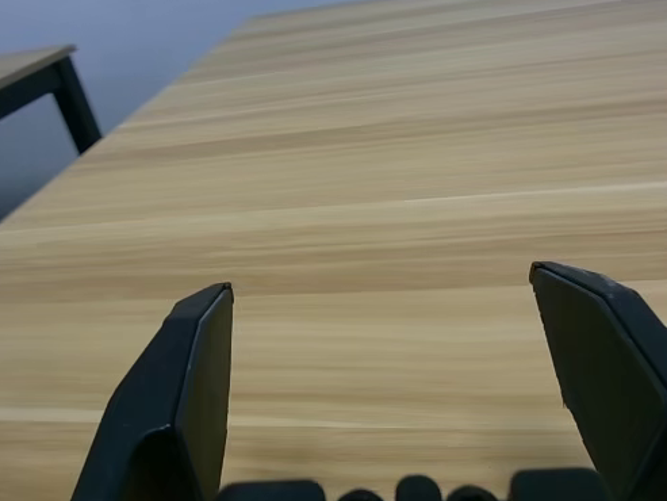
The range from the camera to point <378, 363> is 19.8 cm.
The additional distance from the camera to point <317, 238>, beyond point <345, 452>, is 10.9 cm.
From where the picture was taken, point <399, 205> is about 29.5 cm away.
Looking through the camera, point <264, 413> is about 18.3 cm away.
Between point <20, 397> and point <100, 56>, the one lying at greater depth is point <100, 56>.
